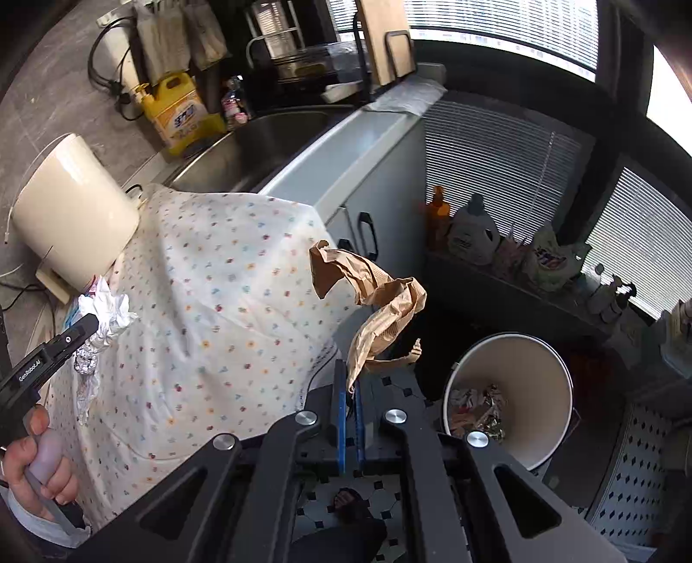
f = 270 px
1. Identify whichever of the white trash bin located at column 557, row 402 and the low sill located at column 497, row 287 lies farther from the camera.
The low sill, I'd say.
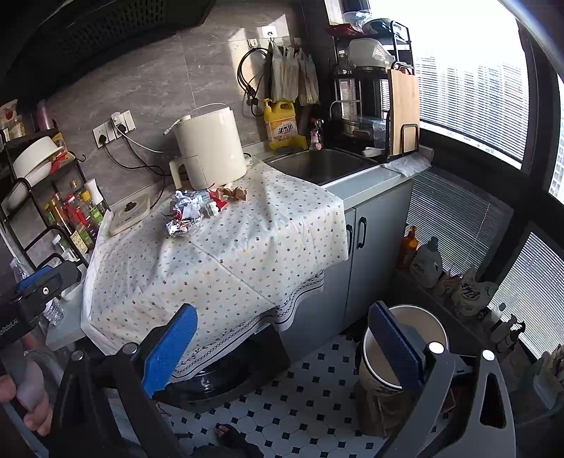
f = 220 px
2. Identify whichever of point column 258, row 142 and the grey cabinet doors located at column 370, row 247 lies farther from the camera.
Point column 258, row 142, I'd say.
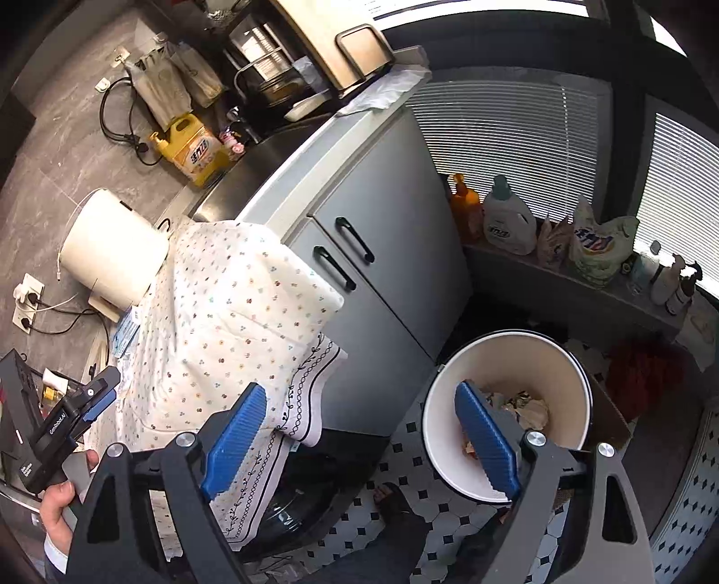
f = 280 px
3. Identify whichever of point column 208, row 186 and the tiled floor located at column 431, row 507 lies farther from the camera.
The tiled floor located at column 431, row 507, I'd say.
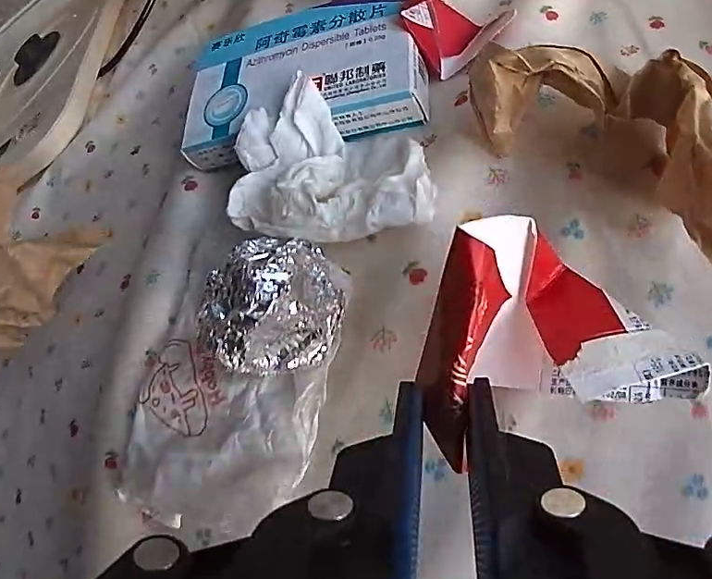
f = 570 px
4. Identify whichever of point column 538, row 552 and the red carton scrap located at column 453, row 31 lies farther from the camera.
The red carton scrap located at column 453, row 31, I'd say.
